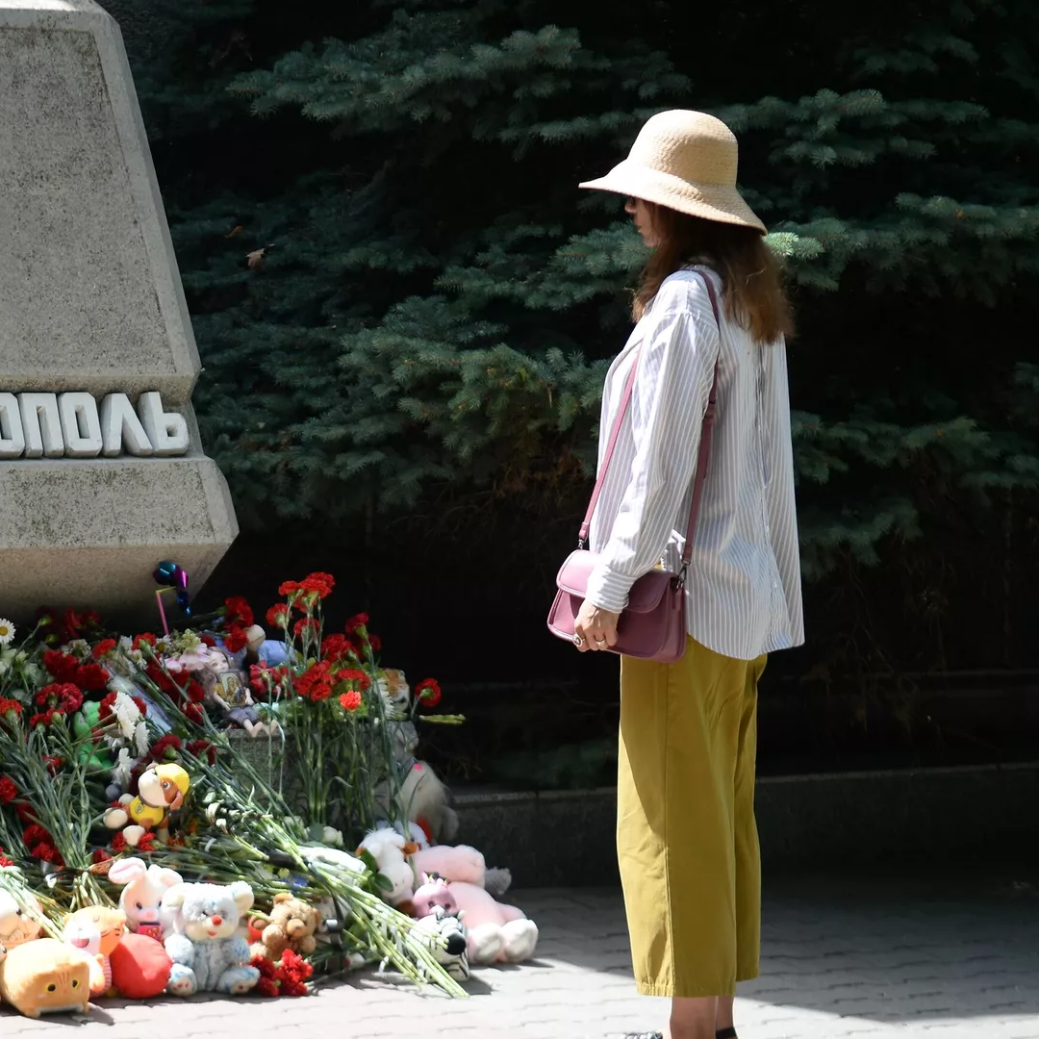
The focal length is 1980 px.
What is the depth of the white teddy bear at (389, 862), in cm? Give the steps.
Edges: (373, 830), (410, 903)
Physical span ≈ 23.2 cm
Span in the image = √((410 − 373)² + (903 − 830)²) = 82 px
Distance = focal length × physical span ÷ span in the image = 1980 × 23.2 ÷ 82 = 560.2 cm
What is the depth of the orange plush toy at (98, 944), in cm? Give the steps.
Edges: (94, 906), (94, 996)
Physical span ≈ 23.0 cm
Span in the image = 996 − 906 = 90 px
Distance = focal length × physical span ÷ span in the image = 1980 × 23.0 ÷ 90 = 506.0 cm
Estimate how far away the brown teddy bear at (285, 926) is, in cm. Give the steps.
Edges: (249, 920), (322, 920)
Physical span ≈ 19.3 cm
Span in the image = 322 − 249 = 73 px
Distance = focal length × physical span ÷ span in the image = 1980 × 19.3 ÷ 73 = 523.5 cm
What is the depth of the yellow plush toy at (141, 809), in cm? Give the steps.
Edges: (187, 772), (122, 841)
Physical span ≈ 26.1 cm
Span in the image = √((187 − 122)² + (841 − 772)²) = 95 px
Distance = focal length × physical span ÷ span in the image = 1980 × 26.1 ÷ 95 = 544.0 cm
